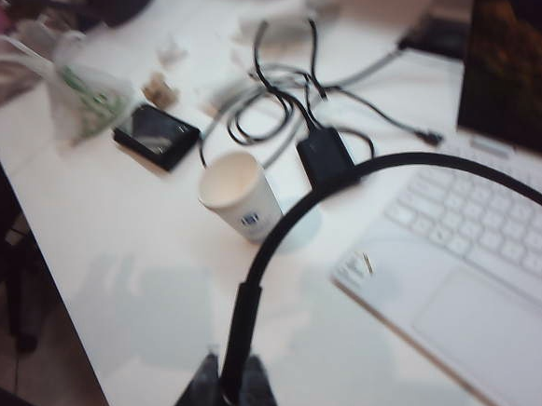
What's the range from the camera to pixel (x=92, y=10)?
About 107.9 centimeters from the camera.
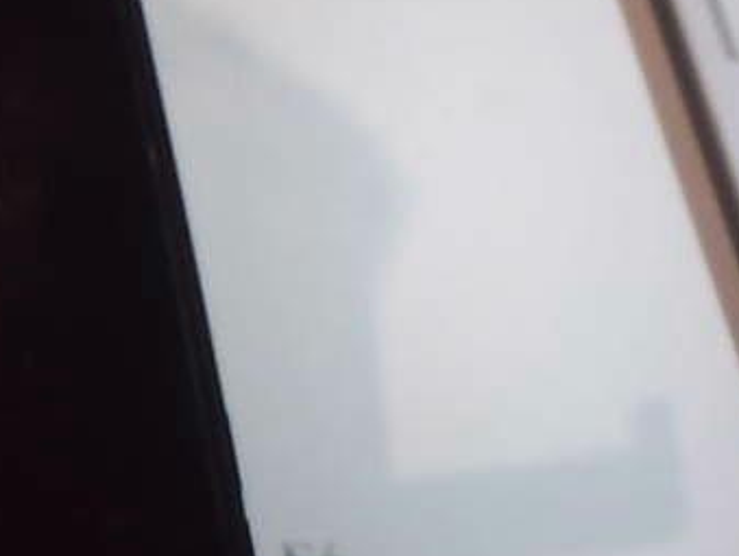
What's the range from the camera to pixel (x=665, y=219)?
About 16.6 centimeters from the camera.
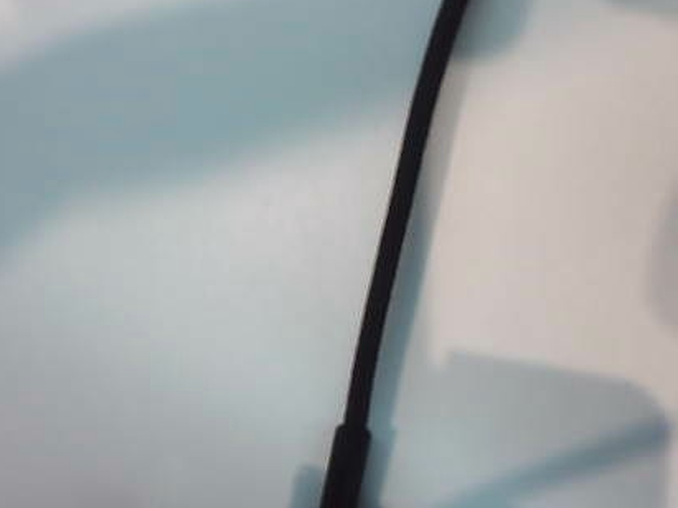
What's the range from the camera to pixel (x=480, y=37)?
About 10.7 centimeters from the camera.
